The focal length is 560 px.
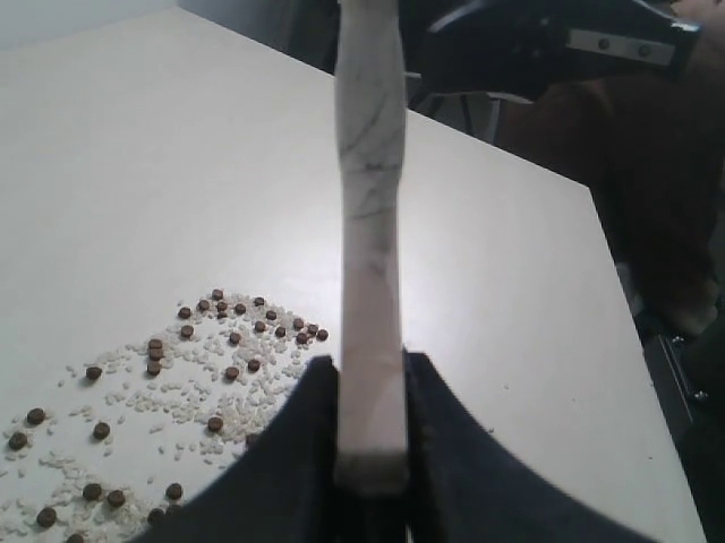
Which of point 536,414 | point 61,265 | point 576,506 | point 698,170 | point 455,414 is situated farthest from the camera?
point 698,170

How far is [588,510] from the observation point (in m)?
0.063

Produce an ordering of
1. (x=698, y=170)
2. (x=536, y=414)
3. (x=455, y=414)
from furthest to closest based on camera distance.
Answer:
(x=698, y=170)
(x=536, y=414)
(x=455, y=414)

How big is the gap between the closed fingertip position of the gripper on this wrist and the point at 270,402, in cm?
22.5

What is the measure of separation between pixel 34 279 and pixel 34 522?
0.152 m

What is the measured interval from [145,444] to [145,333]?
75 millimetres

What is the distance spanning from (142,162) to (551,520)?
47.8 centimetres

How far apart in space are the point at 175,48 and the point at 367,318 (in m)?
0.705

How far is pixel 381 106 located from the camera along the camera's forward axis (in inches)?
3.94

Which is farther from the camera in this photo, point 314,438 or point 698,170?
point 698,170

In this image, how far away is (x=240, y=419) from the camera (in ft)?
1.031

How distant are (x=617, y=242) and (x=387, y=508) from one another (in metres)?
0.915

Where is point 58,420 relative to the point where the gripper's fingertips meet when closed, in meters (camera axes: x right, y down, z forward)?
(-0.151, 0.054, 0.159)

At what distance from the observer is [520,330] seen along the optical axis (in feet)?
1.581

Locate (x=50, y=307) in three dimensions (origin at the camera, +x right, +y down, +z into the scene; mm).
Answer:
(-182, 36, 330)

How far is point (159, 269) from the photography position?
1.262 ft

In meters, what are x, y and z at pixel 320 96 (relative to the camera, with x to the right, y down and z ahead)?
(-0.055, -0.202, 0.755)

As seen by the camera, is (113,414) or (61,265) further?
(61,265)

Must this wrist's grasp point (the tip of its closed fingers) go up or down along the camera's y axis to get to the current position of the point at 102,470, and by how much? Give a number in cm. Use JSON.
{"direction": "down", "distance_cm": 7.4}

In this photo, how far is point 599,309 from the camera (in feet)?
1.842

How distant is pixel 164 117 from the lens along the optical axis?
55.5cm

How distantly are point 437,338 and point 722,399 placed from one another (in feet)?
0.739

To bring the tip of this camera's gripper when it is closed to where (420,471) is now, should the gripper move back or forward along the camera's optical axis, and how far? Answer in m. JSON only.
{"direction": "back", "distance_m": 0.039}

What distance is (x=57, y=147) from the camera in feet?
1.487

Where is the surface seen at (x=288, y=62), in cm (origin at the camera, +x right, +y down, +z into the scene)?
(-10.6, -26.8, 81.6)

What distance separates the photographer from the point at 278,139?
605mm

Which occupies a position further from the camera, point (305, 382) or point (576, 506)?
point (305, 382)
